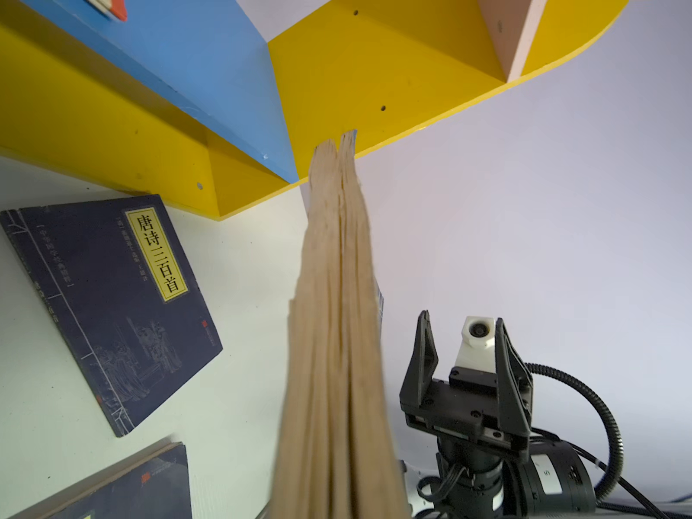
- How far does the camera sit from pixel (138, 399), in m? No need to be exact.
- 0.25 meters
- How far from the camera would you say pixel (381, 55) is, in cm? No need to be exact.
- 35 centimeters
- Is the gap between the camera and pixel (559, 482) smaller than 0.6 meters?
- yes
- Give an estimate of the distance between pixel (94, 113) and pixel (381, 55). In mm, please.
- 316 millimeters
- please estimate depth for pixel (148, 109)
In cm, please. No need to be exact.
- 35 centimeters
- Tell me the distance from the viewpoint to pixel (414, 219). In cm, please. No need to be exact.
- 73 centimeters
